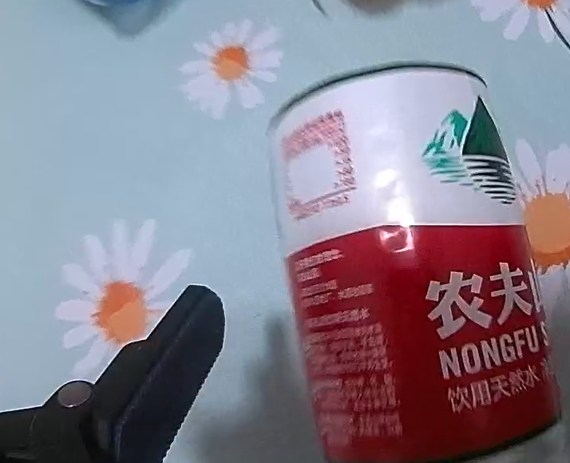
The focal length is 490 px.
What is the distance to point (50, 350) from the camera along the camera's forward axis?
17.7cm

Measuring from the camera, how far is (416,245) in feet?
0.324

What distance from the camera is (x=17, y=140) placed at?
0.198m

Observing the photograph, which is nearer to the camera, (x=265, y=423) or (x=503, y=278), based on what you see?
(x=503, y=278)

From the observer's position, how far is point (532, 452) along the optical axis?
91 millimetres

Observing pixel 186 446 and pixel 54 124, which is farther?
pixel 54 124

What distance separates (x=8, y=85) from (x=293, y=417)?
0.632 feet

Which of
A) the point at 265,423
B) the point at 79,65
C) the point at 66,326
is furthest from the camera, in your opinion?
the point at 79,65

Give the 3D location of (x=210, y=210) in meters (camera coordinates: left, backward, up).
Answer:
(0.027, -0.174, 0.007)

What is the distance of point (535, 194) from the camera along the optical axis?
0.153 m

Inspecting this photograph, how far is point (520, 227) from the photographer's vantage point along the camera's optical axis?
0.352 ft

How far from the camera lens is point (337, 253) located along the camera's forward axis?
0.106 m

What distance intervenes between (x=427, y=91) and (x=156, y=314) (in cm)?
11.9

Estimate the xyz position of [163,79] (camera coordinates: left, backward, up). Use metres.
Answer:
(0.051, -0.188, 0.058)

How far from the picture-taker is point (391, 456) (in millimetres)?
95

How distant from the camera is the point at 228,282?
6.61 inches

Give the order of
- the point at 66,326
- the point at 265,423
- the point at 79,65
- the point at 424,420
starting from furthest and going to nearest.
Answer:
1. the point at 79,65
2. the point at 66,326
3. the point at 265,423
4. the point at 424,420

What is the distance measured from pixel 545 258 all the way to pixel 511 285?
0.062m

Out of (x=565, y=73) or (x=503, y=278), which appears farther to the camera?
(x=565, y=73)

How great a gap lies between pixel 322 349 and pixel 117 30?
16.5cm

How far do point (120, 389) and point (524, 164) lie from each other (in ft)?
0.471

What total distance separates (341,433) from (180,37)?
16.0 cm

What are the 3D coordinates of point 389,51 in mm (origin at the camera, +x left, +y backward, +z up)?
(-37, -172, 67)
